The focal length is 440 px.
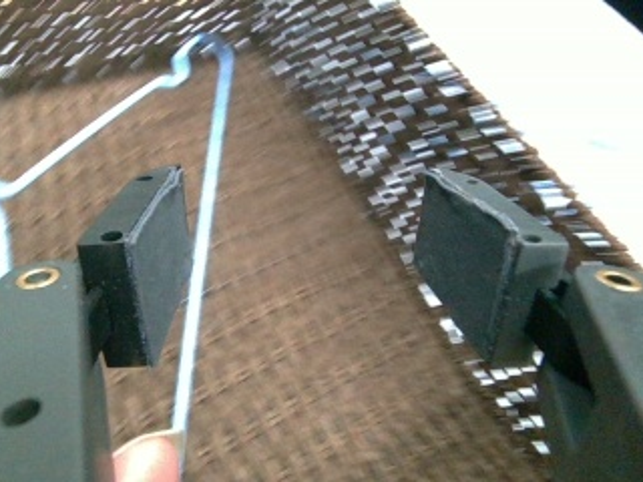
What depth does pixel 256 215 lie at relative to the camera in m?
0.271

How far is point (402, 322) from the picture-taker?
26.6 cm

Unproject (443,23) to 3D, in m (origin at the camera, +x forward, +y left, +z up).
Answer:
(0.473, -0.127, 0.230)

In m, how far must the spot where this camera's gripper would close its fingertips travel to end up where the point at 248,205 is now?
0.171

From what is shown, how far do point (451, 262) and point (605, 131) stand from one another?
0.447 meters

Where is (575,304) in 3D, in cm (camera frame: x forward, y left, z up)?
(7.7, -4.2, -1.1)

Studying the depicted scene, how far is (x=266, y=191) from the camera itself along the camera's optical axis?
28.3 cm

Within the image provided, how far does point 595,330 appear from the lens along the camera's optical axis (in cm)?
6.9

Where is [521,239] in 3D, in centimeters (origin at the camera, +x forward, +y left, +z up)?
(8.5, -3.7, 0.0)

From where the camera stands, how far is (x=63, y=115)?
26.2 cm

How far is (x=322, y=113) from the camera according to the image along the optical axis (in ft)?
1.008

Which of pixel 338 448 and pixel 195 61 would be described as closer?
pixel 338 448

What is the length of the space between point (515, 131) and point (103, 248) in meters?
0.179

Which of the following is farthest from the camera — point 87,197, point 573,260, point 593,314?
point 87,197

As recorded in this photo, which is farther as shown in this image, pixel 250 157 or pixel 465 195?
pixel 250 157

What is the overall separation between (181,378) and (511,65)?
44.9cm

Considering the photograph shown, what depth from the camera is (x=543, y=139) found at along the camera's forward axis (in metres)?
0.419

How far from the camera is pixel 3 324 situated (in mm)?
60

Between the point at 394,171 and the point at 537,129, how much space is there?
0.229 meters

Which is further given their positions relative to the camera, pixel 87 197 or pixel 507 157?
pixel 87 197

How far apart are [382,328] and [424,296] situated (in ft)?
0.131

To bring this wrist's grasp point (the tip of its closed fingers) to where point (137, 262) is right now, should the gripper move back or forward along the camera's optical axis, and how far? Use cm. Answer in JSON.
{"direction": "back", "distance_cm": 2.7}

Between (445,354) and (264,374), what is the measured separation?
110 millimetres

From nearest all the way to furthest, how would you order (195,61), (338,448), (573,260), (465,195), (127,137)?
1. (465,195)
2. (573,260)
3. (338,448)
4. (127,137)
5. (195,61)

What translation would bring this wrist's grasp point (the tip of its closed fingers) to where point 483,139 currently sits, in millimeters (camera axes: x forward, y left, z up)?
(103, -80, 43)

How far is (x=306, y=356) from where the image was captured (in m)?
0.235

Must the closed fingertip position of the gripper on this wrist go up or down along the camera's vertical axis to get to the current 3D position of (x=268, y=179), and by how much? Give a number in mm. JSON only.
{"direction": "up", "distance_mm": 36}
